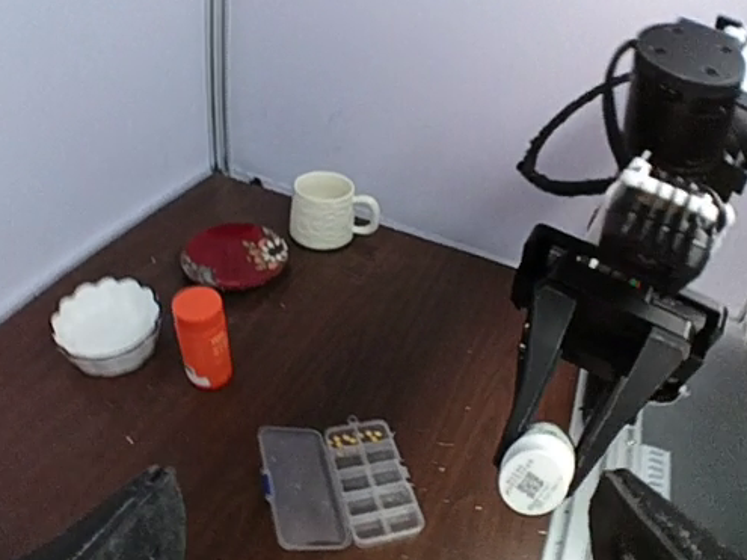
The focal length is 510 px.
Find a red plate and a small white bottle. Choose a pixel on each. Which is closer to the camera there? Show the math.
Red plate: at (230, 257), depth ≈ 71.0 cm
Small white bottle: at (536, 474), depth ≈ 16.4 cm
Depths: 16.4 < 71.0
Closer to the camera: small white bottle
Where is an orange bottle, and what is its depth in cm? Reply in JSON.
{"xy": [199, 328], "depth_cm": 47.0}
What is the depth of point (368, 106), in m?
0.812
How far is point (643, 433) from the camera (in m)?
0.519
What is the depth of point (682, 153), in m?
0.210
